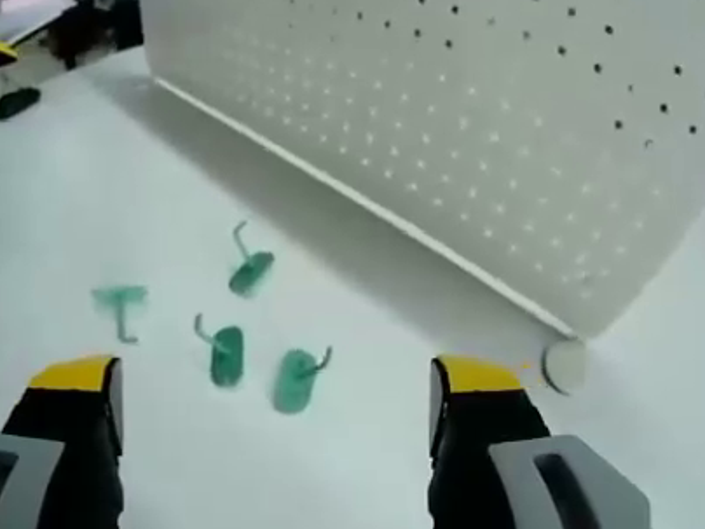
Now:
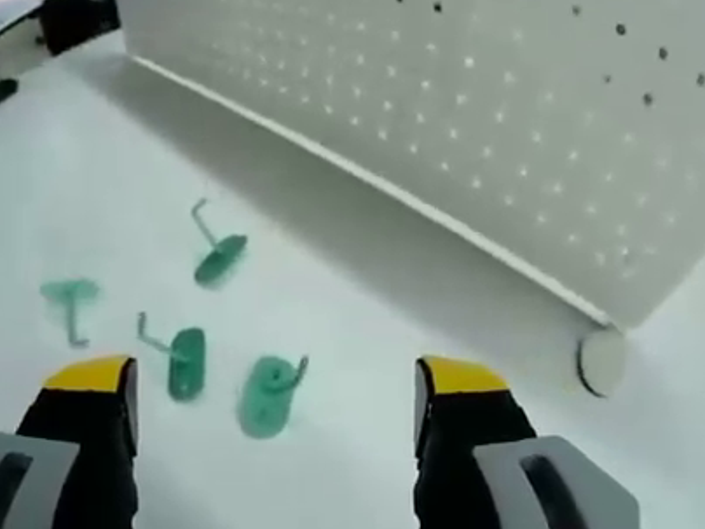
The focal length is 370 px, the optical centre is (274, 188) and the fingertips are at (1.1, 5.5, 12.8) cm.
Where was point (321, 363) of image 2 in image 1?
[339, 356]
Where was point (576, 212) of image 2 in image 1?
[544, 243]
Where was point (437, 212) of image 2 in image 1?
[430, 239]
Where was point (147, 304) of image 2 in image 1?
[193, 307]
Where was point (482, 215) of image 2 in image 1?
[467, 244]
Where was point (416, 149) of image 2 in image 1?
[415, 187]
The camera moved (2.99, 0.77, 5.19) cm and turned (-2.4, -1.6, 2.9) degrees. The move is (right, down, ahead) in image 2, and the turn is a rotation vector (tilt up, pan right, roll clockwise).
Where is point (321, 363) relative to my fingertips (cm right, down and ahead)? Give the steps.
In image 1: (339, 356)
Lens distortion: too large to triangulate
Depth by eye ≈ 19.0 cm
Right of the camera ≈ 2.6 cm
Down from the camera ≈ 9.8 cm
From the fingertips = (right, down, depth) − fingertips = (2.6, 9.8, 19.0) − (1.1, 5.5, 12.8) = (1.5, 4.3, 6.2) cm
Would closing now pinch that exact spot? no
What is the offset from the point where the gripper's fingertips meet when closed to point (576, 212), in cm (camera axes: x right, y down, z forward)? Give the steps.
In image 1: (544, 243)
Lens distortion: too large to triangulate
Depth by eye ≈ 16.8 cm
Right of the camera ≈ 18.2 cm
Down from the camera ≈ 1.4 cm
From the fingertips = (right, down, depth) − fingertips = (18.2, 1.4, 16.8) − (1.1, 5.5, 12.8) = (17.1, -4.1, 4.0) cm
Would closing now pinch that exact spot? no
